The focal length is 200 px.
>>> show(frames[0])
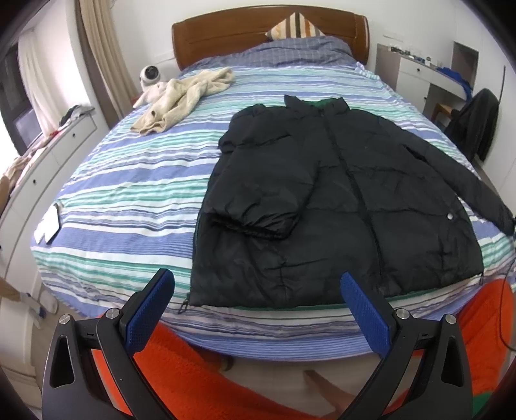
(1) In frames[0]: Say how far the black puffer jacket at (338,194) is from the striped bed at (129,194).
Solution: 16.7 in
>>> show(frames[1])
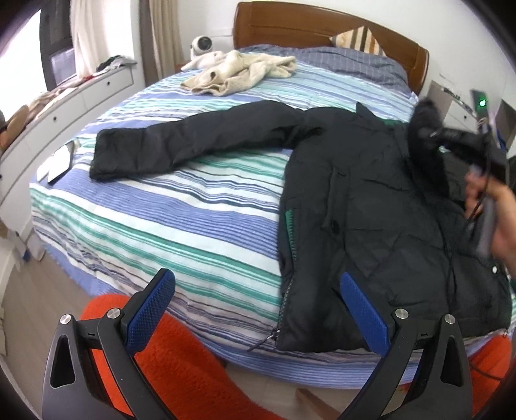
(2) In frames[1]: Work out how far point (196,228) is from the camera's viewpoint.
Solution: 8.6 in
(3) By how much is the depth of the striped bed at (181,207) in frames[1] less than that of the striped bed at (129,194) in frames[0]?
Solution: 5.6 in
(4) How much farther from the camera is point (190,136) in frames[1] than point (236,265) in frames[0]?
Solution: 3.8 in
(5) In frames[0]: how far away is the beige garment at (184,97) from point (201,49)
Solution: 46.6 in
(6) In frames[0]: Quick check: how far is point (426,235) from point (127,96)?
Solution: 97.0 in
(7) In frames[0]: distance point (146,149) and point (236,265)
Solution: 18.3 in
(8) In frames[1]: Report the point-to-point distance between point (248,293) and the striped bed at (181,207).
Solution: 5.3 in
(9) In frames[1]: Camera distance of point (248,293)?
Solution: 7.1 in
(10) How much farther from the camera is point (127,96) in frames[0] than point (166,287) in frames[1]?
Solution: 55.9 in
